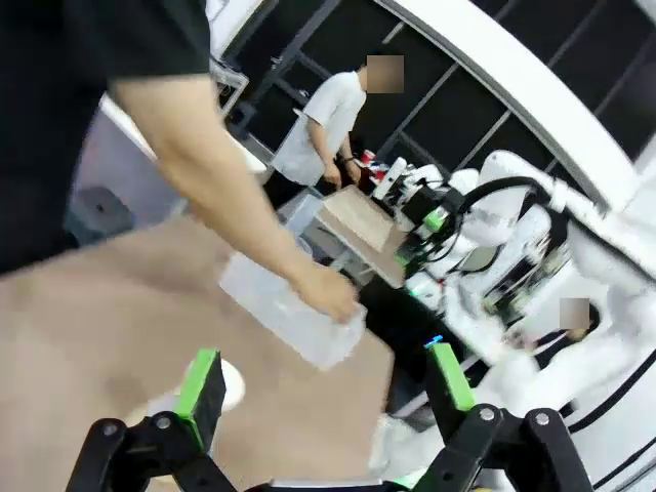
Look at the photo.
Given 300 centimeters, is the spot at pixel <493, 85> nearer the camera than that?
no
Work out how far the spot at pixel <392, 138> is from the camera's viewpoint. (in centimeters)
The spot at pixel <392, 138> sits about 456.3 centimeters away.
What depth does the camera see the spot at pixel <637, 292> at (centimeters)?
About 52.5 centimeters from the camera.
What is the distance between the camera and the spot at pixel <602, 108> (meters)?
The depth is 3.561 meters.
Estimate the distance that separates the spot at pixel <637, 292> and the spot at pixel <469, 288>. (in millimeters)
1980 millimeters
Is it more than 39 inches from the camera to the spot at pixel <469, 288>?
yes
